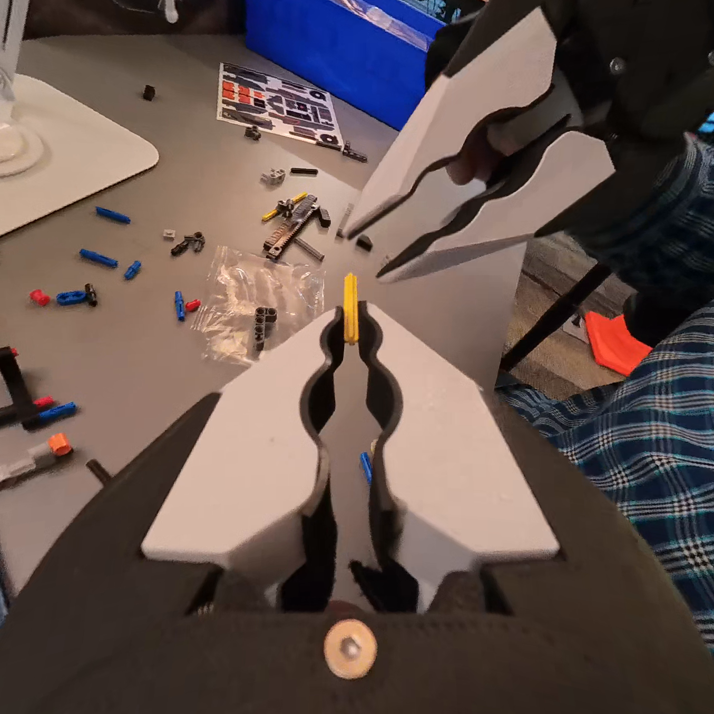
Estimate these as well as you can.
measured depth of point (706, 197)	27.1cm
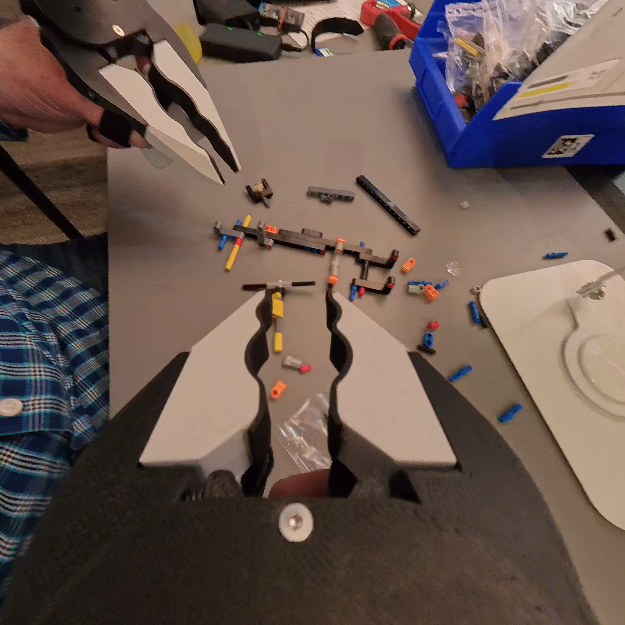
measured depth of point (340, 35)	55.0cm
